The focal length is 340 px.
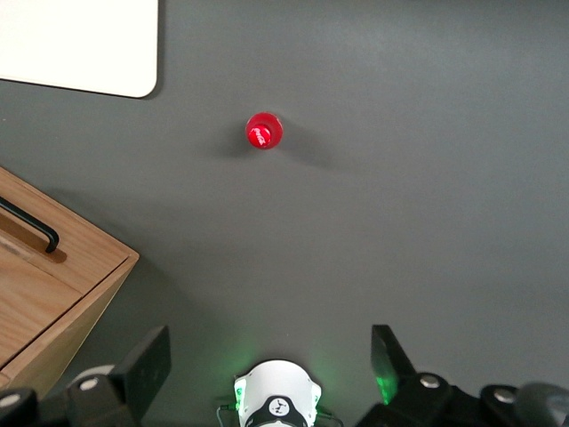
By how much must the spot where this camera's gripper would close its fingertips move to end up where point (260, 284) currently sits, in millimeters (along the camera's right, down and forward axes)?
(-48, 88, 532)

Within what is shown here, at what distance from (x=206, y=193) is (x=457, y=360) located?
0.648 metres

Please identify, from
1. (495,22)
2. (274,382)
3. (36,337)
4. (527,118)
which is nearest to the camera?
(36,337)

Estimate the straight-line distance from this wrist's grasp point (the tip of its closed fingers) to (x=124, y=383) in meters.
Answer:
0.065

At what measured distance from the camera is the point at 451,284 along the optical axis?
691mm

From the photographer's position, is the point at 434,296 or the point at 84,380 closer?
the point at 84,380

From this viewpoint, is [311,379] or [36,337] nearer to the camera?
[36,337]

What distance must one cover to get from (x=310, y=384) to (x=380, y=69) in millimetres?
641

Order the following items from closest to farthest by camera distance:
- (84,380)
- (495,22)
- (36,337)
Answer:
1. (84,380)
2. (36,337)
3. (495,22)

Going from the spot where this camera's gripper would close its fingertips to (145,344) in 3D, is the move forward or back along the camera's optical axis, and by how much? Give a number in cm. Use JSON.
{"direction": "back", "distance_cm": 3.1}

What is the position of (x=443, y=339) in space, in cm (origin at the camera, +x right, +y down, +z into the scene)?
(33.3, 27.1, 73.3)

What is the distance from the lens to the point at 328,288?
692mm

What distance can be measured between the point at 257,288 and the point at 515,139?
551mm

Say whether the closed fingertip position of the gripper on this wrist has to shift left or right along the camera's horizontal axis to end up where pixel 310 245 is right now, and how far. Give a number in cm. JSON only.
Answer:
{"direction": "right", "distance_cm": 5.2}

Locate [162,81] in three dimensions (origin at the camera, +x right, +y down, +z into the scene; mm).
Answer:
(-210, -220, 567)

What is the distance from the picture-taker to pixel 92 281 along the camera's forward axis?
0.526 metres

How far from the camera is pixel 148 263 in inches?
26.40

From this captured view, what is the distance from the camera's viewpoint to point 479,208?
641 mm

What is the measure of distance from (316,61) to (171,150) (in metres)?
0.292

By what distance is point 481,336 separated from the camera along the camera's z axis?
73.2cm

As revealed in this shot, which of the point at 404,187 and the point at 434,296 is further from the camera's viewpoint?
the point at 434,296

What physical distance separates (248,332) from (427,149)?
1.660ft

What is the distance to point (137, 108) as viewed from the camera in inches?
22.84

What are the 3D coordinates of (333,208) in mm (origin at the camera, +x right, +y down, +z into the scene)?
(84, -10, 639)

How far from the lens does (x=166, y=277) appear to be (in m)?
0.680

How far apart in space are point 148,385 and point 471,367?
0.835 m

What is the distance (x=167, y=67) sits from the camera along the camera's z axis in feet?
1.837
